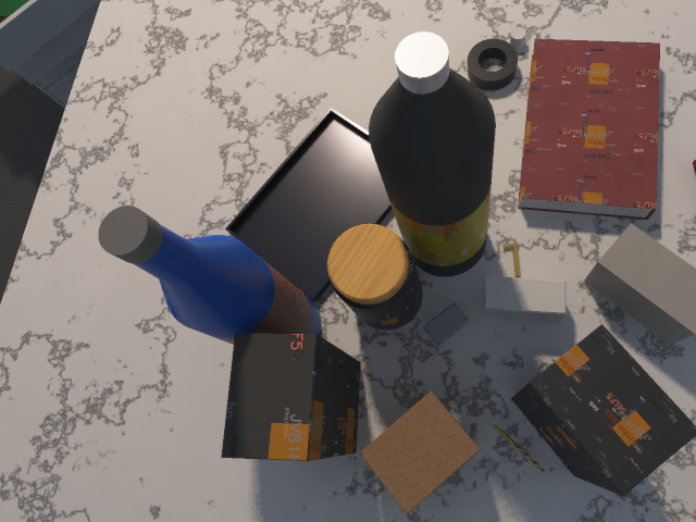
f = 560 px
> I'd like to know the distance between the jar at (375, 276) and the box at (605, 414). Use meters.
Around 0.204 metres.
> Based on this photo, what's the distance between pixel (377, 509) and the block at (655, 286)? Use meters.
Estimated: 0.330 metres.
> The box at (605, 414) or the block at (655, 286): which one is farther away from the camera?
The block is further away.
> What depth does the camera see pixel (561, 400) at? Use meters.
Looks like 0.364 metres.
